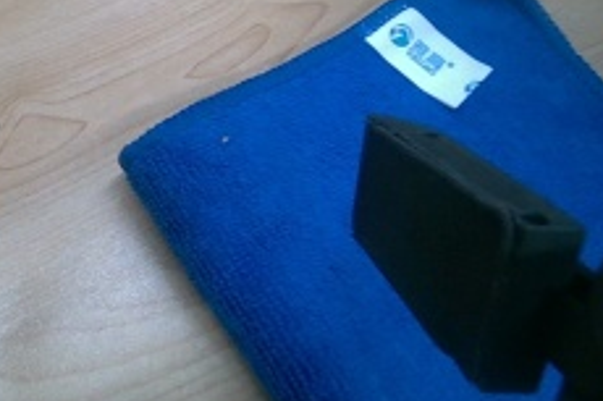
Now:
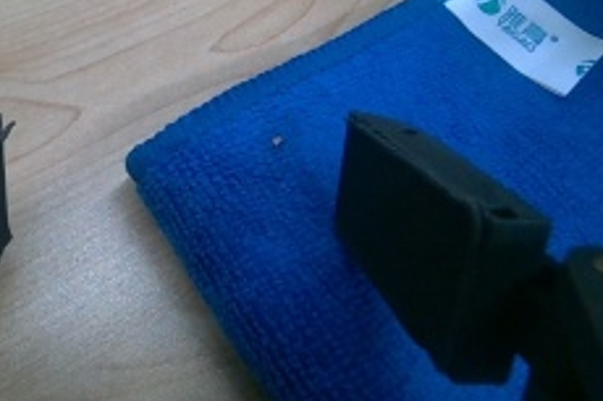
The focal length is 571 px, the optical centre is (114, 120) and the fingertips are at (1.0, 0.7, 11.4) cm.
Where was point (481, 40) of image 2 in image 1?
[393, 66]
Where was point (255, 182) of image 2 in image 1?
[209, 168]
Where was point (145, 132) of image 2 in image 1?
[133, 136]
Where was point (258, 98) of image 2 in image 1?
[213, 109]
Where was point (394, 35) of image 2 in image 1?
[325, 63]
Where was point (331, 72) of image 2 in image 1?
[273, 90]
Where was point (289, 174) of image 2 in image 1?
[235, 163]
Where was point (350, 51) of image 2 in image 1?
[289, 75]
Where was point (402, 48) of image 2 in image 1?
[331, 73]
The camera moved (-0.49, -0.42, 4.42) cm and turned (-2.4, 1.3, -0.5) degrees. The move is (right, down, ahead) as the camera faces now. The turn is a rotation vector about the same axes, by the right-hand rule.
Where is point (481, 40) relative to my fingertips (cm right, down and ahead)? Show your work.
Same point in image 1: (393, 66)
Lens distortion: small
Without the rotation = (393, 66) rotated by (2.4, -1.3, 0.5) degrees = (379, 45)
Shift in x = 379 − 481 = -102 px
Pixels from centre = 379 − 114 = 265 px
Depth = (focal length × move right − pixels from centre × move ahead) ÷ shift = (571 × (-0.49) − 265 × 4.42) ÷ (-102) = (-279.79 − 1171.3) ÷ (-102) = -1451.09 ÷ (-102) = 14.2 cm
Right of the camera = (x − centre x) × depth ÷ focal length = (481 − 114) × 14.2 ÷ 571 = 9.1 cm
Down from the camera = (y − centre y) × depth ÷ focal length = (40 − 120) × 14.2 ÷ 571 = -2.0 cm
Offset = (right, down, depth) − fingertips = (9.1, -2.0, 14.2) − (1.0, 0.7, 11.4) = (8.1, -2.7, 2.8) cm
Between the fingers? no
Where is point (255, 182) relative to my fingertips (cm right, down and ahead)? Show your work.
Same point in image 1: (209, 168)
Lens distortion: small
Without the rotation = (209, 168) rotated by (2.4, -1.3, 0.5) degrees = (195, 145)
Shift in x = 195 − 255 = -60 px
Pixels from centre = 195 − 114 = 81 px
Depth = (focal length × move right − pixels from centre × move ahead) ÷ shift = (571 × (-0.49) − 81 × 4.42) ÷ (-60) = (-279.79 − 358.02) ÷ (-60) = -637.81 ÷ (-60) = 10.6 cm
Right of the camera = (x − centre x) × depth ÷ focal length = (255 − 114) × 10.6 ÷ 571 = 2.6 cm
Down from the camera = (y − centre y) × depth ÷ focal length = (182 − 120) × 10.6 ÷ 571 = 1.2 cm
Offset = (right, down, depth) − fingertips = (2.6, 1.2, 10.6) − (1.0, 0.7, 11.4) = (1.6, 0.5, -0.8) cm
Between the fingers? yes
